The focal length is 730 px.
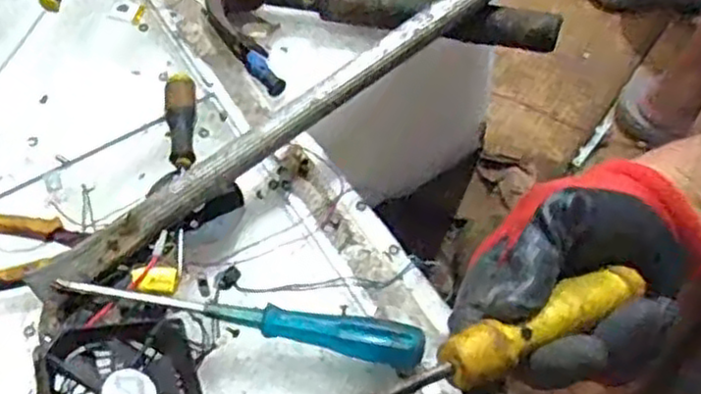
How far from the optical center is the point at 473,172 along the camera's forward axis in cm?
88.4

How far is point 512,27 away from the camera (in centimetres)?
59.0

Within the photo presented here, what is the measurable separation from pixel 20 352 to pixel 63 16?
1.016 feet

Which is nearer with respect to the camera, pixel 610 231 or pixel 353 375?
pixel 610 231

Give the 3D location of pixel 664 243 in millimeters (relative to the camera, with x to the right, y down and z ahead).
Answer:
(154, 23, 378)

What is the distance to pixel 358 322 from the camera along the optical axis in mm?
474

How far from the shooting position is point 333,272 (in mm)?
516

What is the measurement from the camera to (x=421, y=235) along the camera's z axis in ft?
2.80

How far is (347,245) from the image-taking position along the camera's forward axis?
1.742 ft

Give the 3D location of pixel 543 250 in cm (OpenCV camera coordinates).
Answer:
(8.7, 2.4, 34.5)

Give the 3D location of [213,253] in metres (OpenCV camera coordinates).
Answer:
(-0.099, 0.040, 0.513)

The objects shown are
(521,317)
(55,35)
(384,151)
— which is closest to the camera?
(521,317)

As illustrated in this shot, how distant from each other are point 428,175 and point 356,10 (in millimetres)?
312

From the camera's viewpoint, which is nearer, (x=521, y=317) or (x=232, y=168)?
(x=521, y=317)

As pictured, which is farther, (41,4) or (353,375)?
(41,4)

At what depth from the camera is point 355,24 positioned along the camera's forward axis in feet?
2.06

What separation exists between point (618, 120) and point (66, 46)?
65.6cm

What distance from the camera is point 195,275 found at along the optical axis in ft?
1.66

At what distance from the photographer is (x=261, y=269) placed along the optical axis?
50.6 centimetres

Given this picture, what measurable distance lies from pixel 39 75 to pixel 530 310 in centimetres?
45.7

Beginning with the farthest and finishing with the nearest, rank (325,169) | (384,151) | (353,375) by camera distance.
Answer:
1. (384,151)
2. (325,169)
3. (353,375)

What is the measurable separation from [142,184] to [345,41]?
0.723 ft

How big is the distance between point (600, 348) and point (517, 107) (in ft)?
2.10
